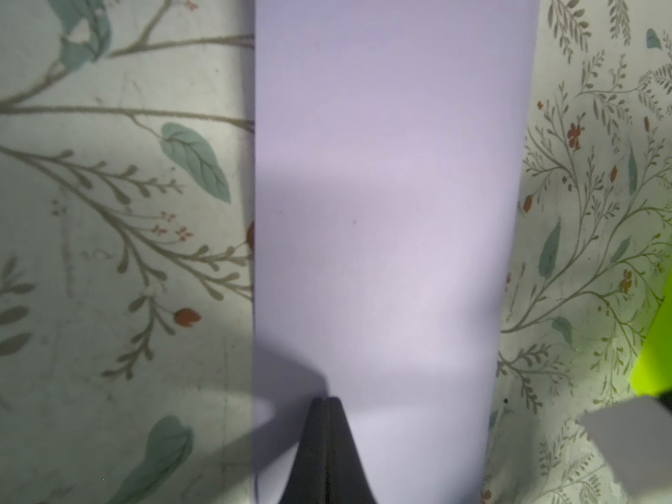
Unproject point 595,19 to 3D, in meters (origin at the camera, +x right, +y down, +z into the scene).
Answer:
(0.140, -0.118, 0.159)

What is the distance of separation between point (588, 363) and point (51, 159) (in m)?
0.26

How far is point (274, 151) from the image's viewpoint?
81 millimetres

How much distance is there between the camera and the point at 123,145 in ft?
0.23

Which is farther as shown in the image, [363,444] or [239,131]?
[363,444]

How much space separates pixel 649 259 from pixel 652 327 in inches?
1.90

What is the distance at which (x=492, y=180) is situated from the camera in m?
0.11

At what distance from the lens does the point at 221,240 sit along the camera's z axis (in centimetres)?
8.0

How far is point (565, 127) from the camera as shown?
0.503 ft

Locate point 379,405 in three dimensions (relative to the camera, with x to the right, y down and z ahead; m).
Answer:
(0.016, 0.052, 0.103)

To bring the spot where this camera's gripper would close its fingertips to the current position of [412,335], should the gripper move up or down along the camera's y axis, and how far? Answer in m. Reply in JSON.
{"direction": "up", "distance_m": 0.022}

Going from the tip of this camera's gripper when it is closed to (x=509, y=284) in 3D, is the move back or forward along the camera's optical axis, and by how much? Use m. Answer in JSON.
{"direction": "forward", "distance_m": 0.046}

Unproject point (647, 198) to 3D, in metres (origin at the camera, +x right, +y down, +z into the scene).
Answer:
(0.210, -0.034, 0.200)

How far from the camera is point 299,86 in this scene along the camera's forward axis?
81 millimetres

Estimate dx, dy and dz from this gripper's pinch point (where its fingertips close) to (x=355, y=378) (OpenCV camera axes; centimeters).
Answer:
(1.1, -1.0, 0.2)

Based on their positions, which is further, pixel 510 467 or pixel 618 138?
pixel 618 138

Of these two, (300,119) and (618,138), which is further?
(618,138)

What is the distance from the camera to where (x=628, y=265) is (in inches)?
7.69

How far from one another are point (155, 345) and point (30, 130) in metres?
0.06

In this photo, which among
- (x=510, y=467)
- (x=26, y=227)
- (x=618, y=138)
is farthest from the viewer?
(x=618, y=138)

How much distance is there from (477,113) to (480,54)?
19 mm

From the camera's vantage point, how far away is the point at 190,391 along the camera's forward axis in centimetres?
7.9

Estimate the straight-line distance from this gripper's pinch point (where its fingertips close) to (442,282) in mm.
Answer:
59

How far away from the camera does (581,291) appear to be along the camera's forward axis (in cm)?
17.1

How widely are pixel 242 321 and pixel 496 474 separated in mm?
152

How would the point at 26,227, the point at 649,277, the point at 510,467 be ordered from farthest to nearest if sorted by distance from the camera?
the point at 649,277
the point at 510,467
the point at 26,227

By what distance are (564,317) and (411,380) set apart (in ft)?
0.38
